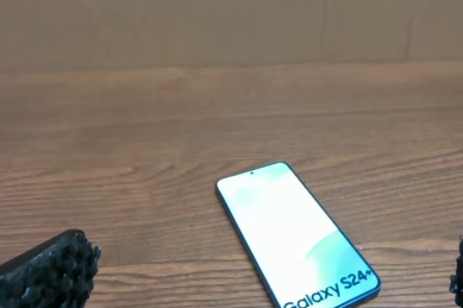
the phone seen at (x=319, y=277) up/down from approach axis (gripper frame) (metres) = down 0.154
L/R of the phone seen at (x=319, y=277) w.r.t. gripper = right
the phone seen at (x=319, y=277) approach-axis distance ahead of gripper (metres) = 0.124
